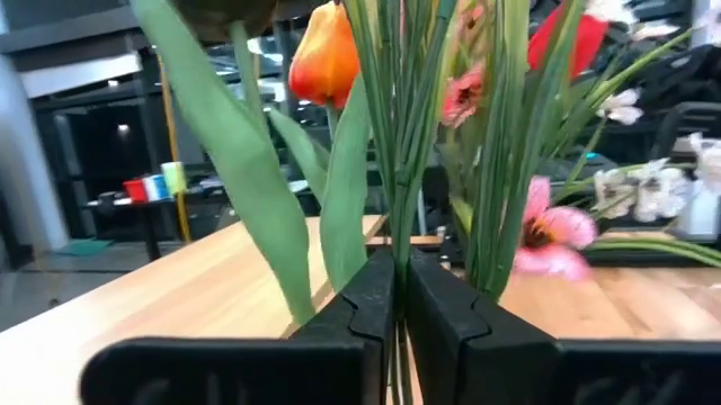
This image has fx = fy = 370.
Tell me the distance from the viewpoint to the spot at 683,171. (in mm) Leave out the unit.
213
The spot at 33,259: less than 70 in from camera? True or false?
false
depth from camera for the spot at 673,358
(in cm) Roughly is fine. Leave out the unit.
3
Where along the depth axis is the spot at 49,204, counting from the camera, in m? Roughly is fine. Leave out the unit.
3.61
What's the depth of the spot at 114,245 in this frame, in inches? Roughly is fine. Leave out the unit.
161
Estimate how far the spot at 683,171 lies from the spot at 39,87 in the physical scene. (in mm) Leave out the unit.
4764
